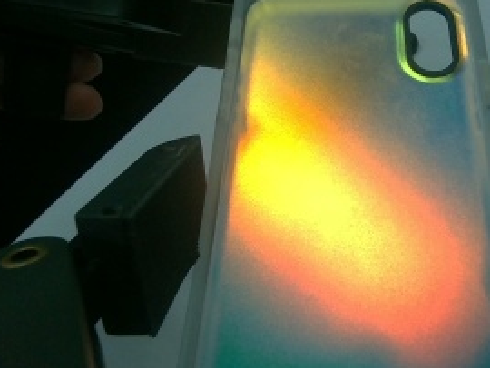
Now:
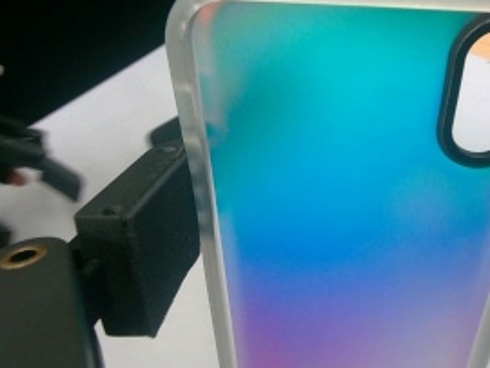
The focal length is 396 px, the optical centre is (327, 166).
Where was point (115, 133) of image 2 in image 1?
hidden
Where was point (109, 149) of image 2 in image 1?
hidden
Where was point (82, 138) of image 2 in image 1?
hidden
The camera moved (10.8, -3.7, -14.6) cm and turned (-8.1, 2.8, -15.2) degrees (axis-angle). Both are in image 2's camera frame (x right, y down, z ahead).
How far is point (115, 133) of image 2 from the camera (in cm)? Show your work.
Match in image 1: hidden, so can't triangulate
Estimated depth ~ 46.0 cm
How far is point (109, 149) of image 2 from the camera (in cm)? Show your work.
Match in image 1: hidden, so can't triangulate
Estimated depth ~ 44.3 cm
